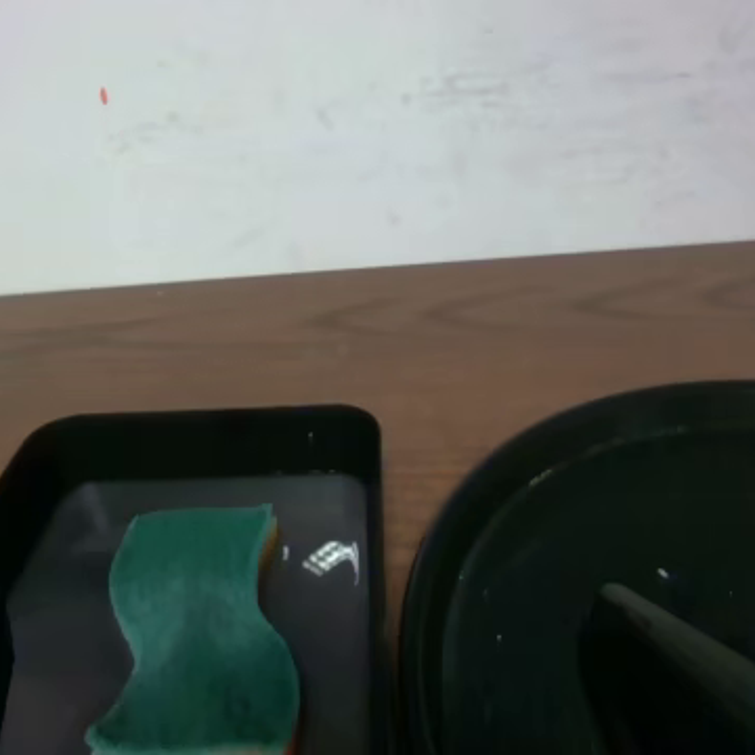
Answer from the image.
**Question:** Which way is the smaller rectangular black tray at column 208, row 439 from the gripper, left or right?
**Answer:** left

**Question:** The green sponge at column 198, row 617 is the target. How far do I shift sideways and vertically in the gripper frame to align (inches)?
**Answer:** 1.5 left, 5.0 down

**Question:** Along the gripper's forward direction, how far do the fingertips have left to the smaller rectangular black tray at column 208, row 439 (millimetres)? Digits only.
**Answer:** 244

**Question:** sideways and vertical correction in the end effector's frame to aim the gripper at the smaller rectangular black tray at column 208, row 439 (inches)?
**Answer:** 1.8 left, 4.7 down

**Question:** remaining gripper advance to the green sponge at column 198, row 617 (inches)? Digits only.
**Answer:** 4.9

